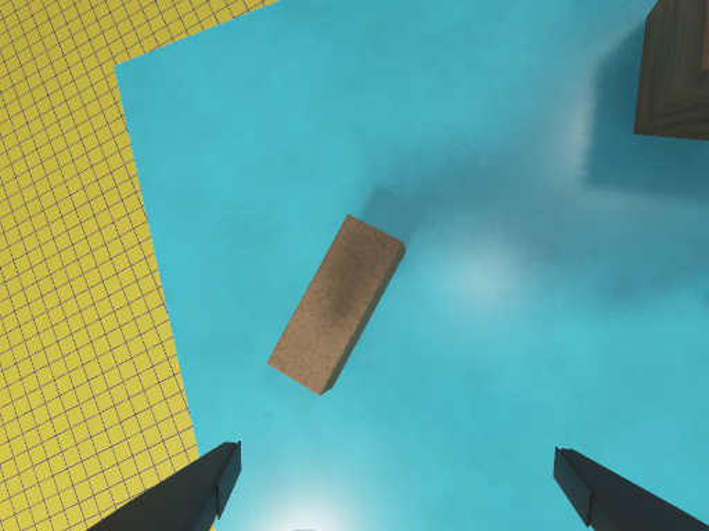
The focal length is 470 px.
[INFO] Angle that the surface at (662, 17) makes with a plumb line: 0°
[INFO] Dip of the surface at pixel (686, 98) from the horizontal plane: 90°
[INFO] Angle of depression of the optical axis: 78°
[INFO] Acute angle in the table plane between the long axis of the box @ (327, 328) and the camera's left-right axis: 61°
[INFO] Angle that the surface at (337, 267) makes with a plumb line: 90°
